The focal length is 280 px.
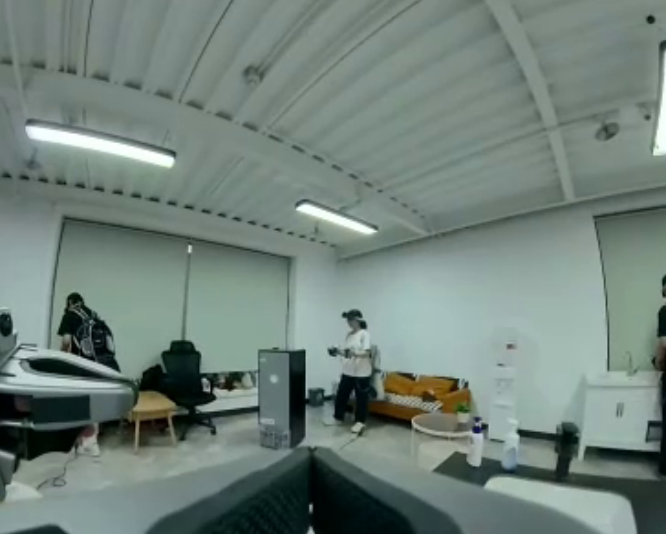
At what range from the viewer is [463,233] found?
4024mm

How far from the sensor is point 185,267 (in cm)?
391.9

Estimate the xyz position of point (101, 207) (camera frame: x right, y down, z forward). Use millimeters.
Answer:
(-3091, -926, 3069)

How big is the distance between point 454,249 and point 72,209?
542.4 cm

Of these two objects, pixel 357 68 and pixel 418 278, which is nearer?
pixel 357 68

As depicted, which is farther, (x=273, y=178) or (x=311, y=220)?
(x=311, y=220)

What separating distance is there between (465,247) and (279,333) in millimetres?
3400

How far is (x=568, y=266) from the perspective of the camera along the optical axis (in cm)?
286.6

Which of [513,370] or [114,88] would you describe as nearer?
[114,88]

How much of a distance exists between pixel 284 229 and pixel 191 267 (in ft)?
5.54

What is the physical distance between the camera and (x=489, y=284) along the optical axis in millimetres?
3601

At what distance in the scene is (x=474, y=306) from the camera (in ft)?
12.10

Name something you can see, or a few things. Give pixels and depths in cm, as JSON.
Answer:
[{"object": "bottles", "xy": [474, 441], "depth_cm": 80.9}]

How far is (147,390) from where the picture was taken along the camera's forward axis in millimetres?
2953

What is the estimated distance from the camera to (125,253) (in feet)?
11.05

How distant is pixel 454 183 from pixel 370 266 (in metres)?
2.40

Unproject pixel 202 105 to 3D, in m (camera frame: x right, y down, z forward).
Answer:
(-1.032, -1.361, 2.023)

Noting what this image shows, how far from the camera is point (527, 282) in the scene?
10.516 feet
